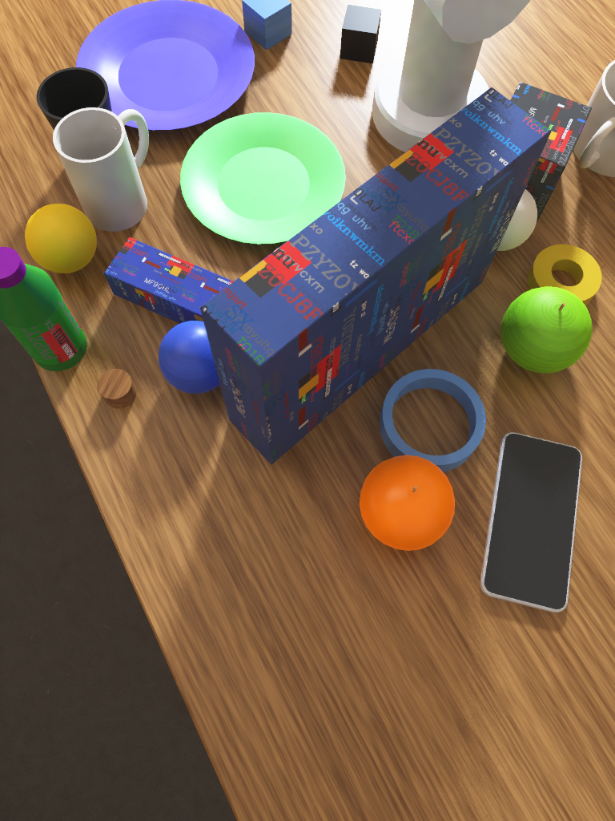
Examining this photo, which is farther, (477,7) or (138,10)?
(138,10)

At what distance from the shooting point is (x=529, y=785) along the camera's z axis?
1.706ft

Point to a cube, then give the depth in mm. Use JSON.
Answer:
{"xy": [267, 21], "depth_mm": 778}

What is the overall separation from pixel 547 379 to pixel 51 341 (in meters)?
0.463

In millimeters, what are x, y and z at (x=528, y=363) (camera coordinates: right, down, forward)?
(202, -43, 616)

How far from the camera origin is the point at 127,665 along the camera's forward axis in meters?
1.171

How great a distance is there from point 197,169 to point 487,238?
32.7cm

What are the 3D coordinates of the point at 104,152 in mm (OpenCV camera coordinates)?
(-208, -264, 690)

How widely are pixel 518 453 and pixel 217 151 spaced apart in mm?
452

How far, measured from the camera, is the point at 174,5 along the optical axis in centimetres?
81.1

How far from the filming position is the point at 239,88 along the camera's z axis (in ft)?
2.504

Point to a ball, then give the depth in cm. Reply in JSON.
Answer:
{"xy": [188, 358], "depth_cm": 58.4}

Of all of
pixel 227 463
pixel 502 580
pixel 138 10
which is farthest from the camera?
pixel 138 10

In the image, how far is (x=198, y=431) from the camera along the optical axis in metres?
0.626

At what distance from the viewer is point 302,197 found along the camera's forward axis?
2.374ft

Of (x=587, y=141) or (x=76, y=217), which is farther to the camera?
(x=587, y=141)

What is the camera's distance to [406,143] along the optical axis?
29.05 inches

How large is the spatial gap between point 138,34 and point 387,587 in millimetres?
698

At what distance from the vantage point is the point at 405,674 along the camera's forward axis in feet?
1.801
